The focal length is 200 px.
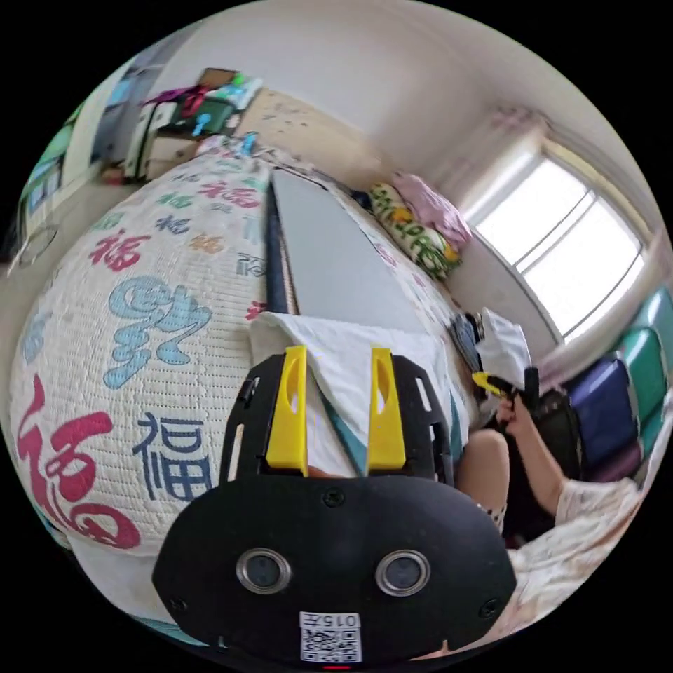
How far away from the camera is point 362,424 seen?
39.7 cm

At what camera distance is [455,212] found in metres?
1.71

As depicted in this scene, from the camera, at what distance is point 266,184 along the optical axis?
971 mm

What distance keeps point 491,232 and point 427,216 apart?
1.33m

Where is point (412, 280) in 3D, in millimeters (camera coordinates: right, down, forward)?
(569, -486, 1405)

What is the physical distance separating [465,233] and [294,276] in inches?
92.11

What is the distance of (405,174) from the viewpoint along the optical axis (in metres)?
1.95

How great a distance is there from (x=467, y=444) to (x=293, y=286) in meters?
0.87

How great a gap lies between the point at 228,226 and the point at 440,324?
4.135 feet

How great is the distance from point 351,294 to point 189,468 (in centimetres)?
64.2

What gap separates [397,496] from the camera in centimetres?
4.6

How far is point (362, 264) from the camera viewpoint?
88.5 cm

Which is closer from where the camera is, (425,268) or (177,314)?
(177,314)

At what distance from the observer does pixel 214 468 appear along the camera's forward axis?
0.711 ft

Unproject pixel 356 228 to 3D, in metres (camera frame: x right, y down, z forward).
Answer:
(0.126, -0.795, 1.232)

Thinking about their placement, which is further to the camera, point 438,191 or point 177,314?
point 438,191

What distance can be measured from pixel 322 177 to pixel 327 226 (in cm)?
191.2

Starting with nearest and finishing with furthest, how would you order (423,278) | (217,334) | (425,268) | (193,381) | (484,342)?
1. (193,381)
2. (217,334)
3. (484,342)
4. (423,278)
5. (425,268)

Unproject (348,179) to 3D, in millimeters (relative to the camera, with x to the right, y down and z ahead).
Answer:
(143, -2427, 2313)

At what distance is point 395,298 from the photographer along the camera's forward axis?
88.5cm

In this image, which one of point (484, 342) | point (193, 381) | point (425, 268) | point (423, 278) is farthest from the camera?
point (425, 268)

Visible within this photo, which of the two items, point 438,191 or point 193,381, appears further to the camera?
point 438,191

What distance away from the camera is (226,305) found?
1.295ft
